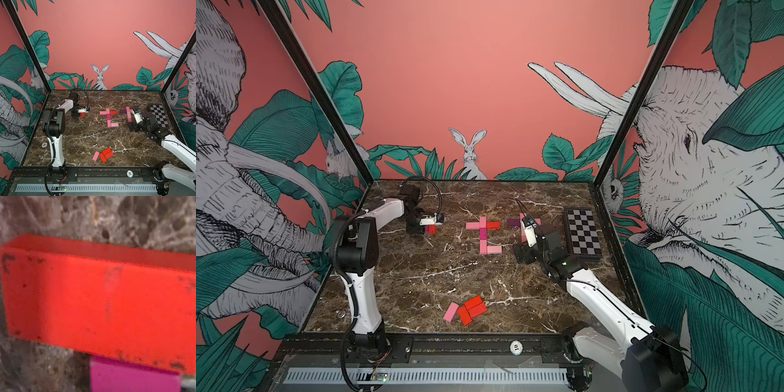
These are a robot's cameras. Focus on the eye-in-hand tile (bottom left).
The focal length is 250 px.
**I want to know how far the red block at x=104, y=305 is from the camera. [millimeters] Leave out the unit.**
75

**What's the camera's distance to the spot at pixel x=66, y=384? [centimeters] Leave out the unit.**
11.4

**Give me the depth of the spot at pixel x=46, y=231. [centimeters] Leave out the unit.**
8.6

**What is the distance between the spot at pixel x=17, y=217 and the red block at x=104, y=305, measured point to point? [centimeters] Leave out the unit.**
4.2

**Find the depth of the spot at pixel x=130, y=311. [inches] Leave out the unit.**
2.9

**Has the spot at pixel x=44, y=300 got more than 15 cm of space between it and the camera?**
no

